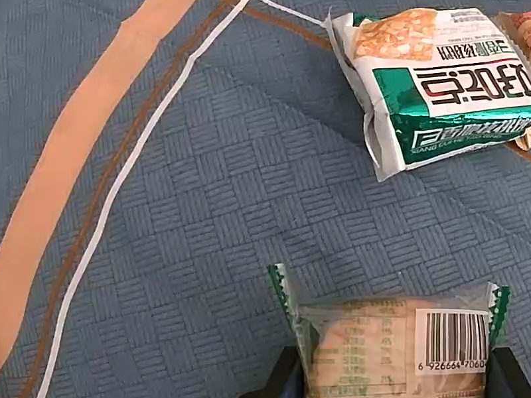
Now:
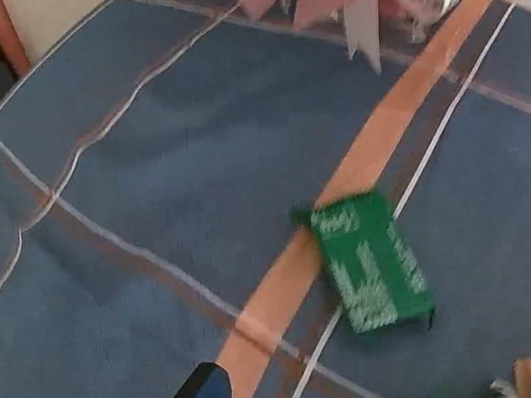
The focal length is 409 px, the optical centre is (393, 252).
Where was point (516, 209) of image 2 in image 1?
out of view
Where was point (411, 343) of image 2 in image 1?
out of view
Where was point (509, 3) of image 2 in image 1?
out of view
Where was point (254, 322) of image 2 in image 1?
out of view
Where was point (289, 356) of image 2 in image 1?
out of view
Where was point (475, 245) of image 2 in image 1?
out of view
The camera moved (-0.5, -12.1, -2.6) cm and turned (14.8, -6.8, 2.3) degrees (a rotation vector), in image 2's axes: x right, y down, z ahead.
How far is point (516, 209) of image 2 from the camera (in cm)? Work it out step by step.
In image 1: out of view, so can't triangulate
Depth by eye ≈ 23.7 cm
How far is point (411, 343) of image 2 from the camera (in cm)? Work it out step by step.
In image 1: out of view, so can't triangulate
Depth by eye ≈ 20.1 cm
